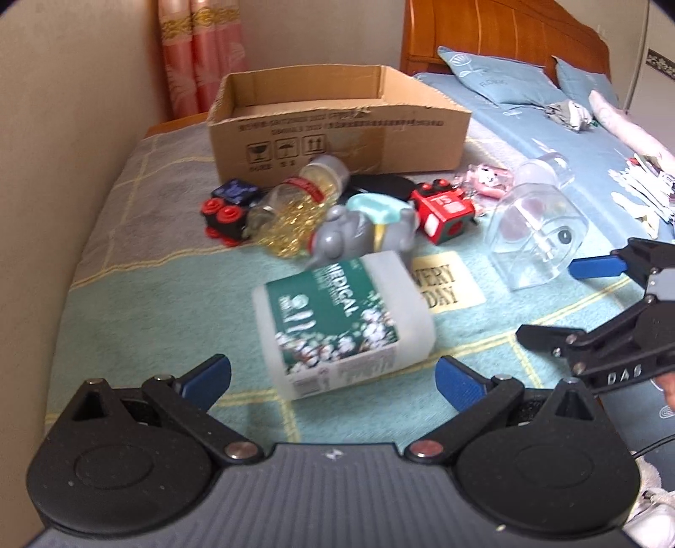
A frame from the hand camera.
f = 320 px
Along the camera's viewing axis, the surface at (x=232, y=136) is 230 millimeters out.
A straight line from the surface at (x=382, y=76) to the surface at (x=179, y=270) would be 433 millimeters long.
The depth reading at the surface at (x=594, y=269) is 200 millimeters.
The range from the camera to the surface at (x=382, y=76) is 427 millimeters.
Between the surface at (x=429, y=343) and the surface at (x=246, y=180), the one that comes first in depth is the surface at (x=429, y=343).
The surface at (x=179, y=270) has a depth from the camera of 223 millimeters.
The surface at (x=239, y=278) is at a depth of 220 millimeters.
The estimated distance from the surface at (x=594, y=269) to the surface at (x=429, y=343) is 190 millimeters.
